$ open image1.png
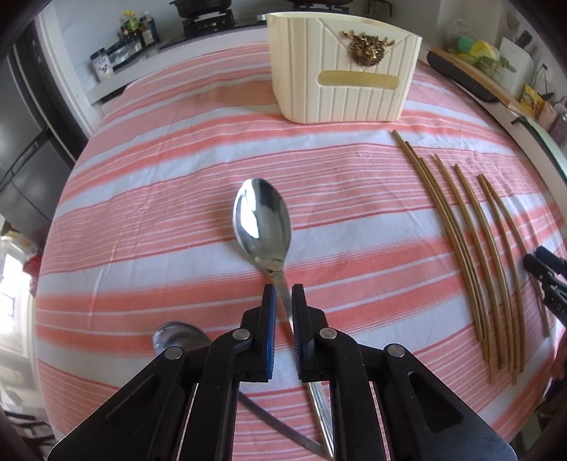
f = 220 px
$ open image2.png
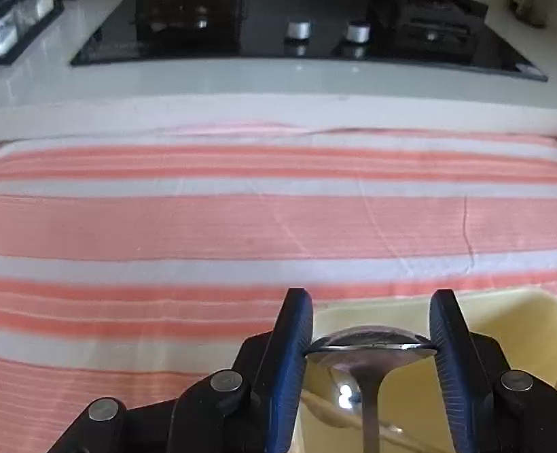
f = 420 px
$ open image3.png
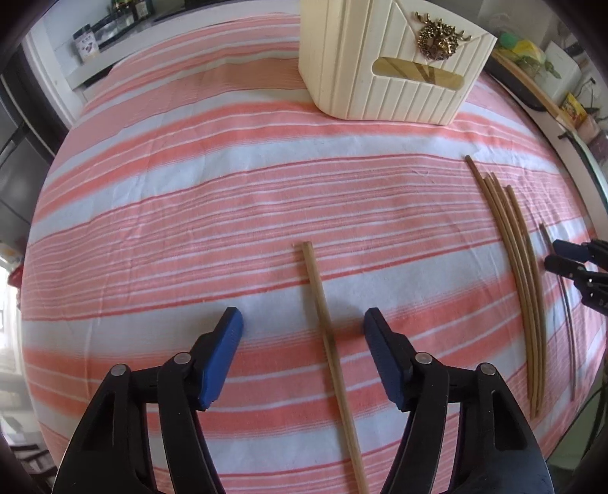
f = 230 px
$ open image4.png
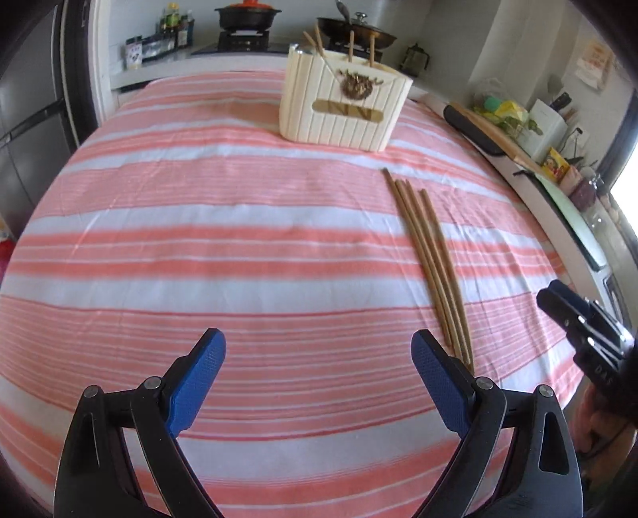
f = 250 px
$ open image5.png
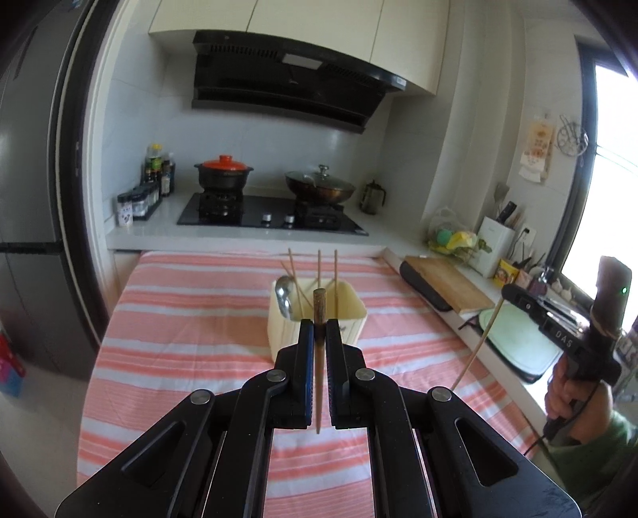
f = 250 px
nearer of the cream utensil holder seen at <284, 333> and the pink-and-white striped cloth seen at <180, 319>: cream utensil holder
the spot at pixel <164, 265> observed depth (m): 0.615
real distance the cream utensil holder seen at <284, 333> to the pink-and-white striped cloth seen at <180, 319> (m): 0.254
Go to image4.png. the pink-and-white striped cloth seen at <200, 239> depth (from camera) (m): 0.185
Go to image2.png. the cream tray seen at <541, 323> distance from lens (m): 0.202
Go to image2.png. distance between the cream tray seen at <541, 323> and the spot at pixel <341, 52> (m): 0.467
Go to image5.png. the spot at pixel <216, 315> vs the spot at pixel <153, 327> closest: spot at pixel <153, 327>
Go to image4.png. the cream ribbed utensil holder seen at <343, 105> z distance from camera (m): 0.262
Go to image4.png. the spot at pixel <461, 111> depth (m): 0.526
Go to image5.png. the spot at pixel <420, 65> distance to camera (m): 0.776
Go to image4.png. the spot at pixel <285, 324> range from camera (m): 0.161
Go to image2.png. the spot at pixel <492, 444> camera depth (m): 0.062
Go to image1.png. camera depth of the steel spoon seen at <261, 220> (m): 0.158
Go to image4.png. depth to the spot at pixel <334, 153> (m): 0.301
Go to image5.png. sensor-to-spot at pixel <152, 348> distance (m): 0.374
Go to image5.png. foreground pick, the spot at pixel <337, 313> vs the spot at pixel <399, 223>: spot at pixel <337, 313>
